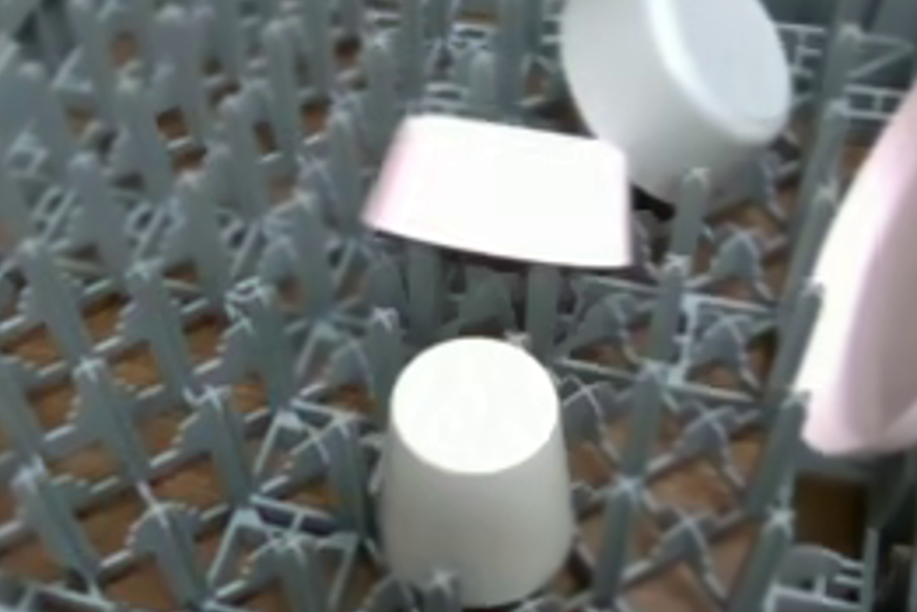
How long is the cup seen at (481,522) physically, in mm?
About 102 millimetres.

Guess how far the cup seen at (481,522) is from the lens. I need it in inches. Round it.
Somewhere near 16 inches.

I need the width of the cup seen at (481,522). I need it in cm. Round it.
That'd be about 6 centimetres.

